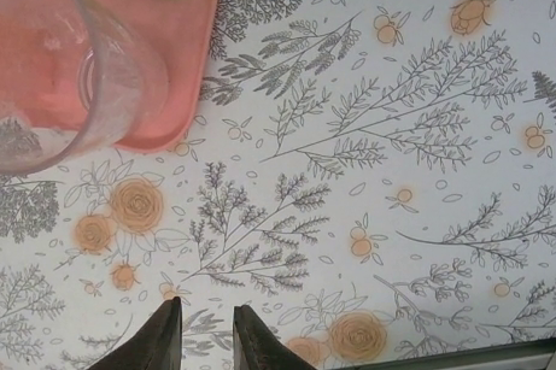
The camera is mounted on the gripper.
> From the wrist camera view, how far is the salmon-pink rectangular tray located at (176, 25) from the fingertips in cm? No need to be exact.
22
